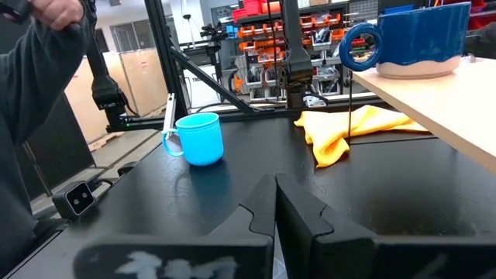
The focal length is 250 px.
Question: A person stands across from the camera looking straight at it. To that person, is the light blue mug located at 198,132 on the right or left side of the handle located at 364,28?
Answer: right

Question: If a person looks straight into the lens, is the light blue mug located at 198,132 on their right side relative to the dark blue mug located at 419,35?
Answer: yes

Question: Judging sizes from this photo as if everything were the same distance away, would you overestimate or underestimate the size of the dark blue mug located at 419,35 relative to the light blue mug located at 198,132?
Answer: overestimate

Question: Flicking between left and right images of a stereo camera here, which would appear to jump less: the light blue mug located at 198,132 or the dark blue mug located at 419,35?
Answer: the light blue mug

